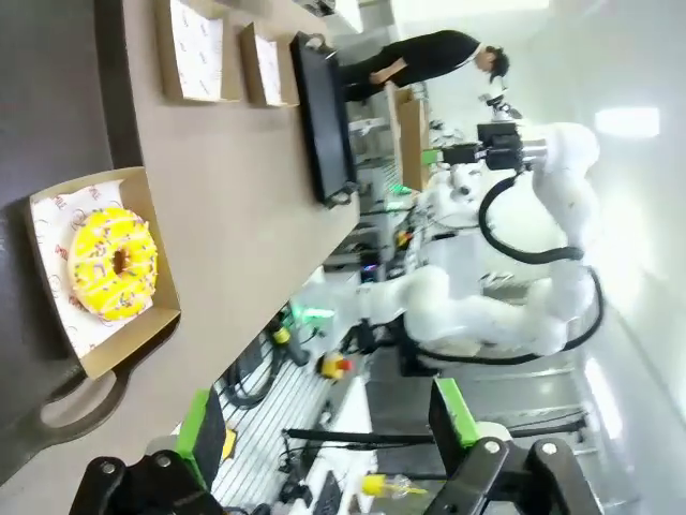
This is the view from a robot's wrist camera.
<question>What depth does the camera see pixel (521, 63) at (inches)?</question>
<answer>Somewhere near 144.9 in.</answer>
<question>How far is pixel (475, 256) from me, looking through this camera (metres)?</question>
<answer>2.587 m or so.</answer>
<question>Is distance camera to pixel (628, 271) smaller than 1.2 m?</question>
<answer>no</answer>
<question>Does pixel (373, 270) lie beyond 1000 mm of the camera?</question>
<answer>yes</answer>
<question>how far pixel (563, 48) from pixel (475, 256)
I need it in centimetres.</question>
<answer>Roughly 256.6 cm.</answer>
